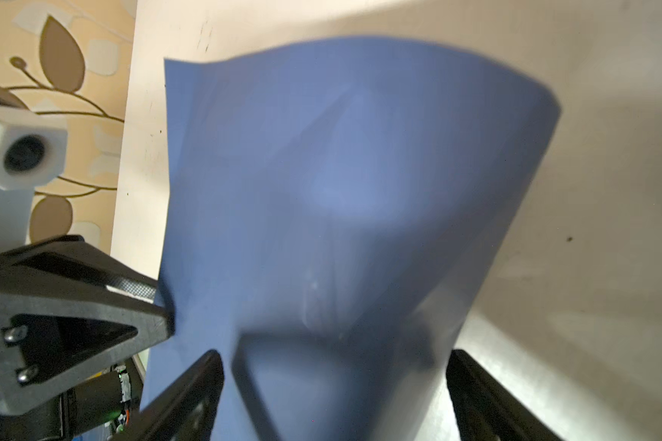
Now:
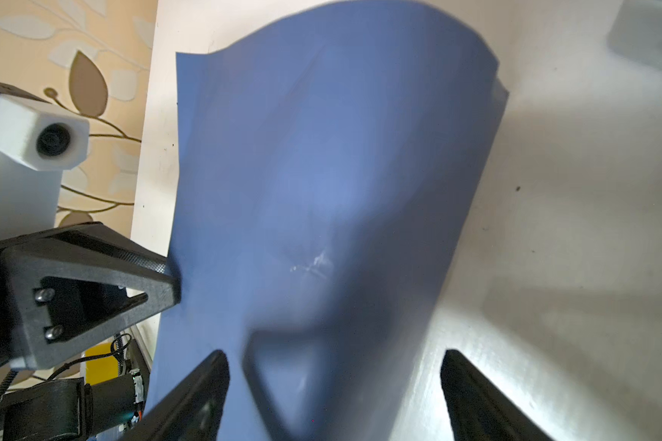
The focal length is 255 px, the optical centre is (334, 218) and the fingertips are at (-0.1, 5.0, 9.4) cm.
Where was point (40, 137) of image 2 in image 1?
[9, 152]
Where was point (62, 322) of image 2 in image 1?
[37, 361]
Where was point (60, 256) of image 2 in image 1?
[34, 290]
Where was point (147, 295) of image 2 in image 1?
[137, 329]
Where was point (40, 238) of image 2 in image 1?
[9, 265]
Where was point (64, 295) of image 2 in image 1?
[40, 331]
